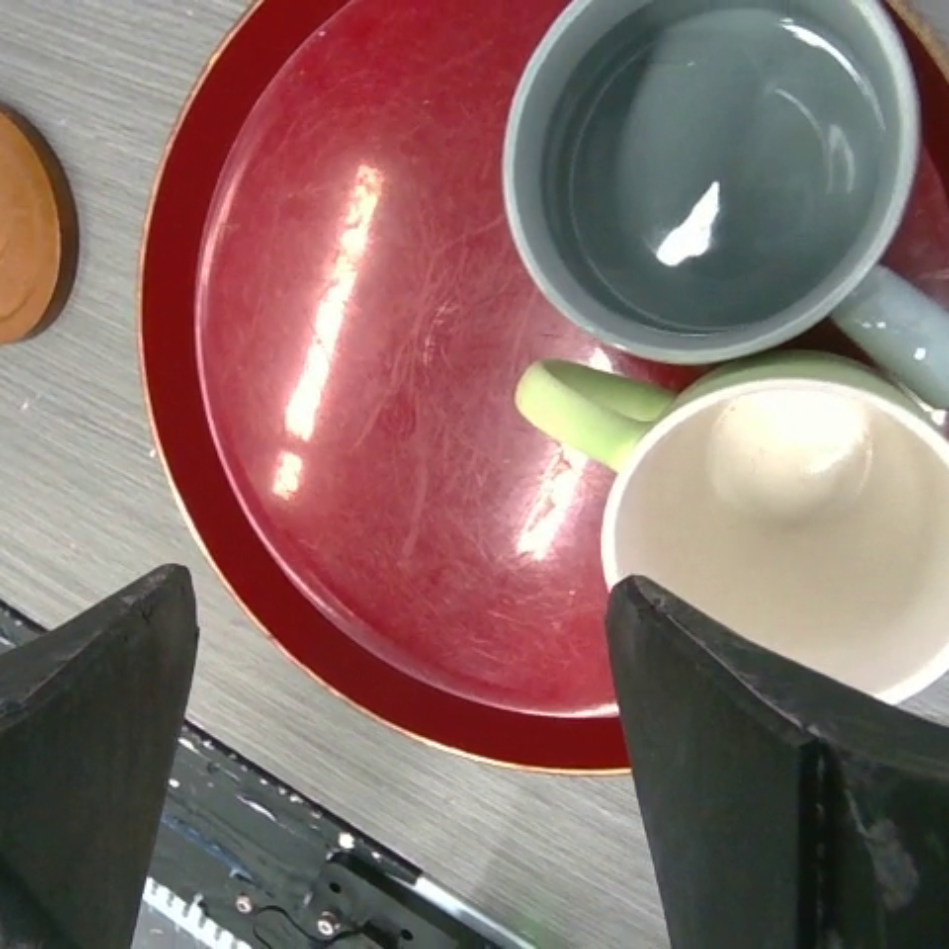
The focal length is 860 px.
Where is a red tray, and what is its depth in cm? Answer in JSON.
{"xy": [348, 321], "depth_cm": 33.2}
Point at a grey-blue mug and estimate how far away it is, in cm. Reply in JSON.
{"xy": [714, 137], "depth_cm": 25.8}
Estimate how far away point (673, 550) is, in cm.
22.8
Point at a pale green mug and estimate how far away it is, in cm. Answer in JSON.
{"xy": [795, 503], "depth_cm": 28.1}
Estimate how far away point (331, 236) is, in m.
0.325
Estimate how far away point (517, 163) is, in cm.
20.8
